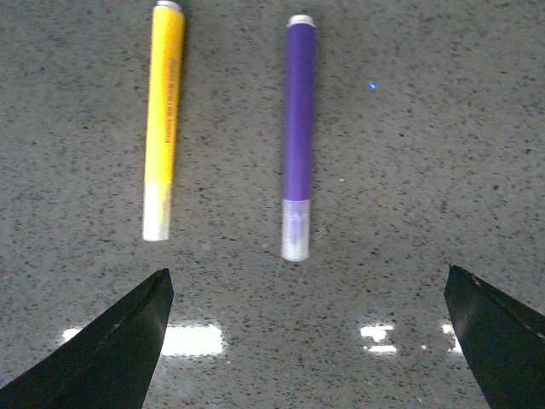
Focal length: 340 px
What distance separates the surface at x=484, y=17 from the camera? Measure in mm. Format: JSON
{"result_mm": 176}

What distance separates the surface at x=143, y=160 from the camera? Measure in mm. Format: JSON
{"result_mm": 202}

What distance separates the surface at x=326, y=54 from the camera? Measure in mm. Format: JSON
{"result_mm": 186}

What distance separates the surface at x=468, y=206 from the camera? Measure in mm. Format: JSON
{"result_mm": 189}

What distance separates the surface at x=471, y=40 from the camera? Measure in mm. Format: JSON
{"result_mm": 178}

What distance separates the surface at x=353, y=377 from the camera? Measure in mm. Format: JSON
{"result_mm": 208}

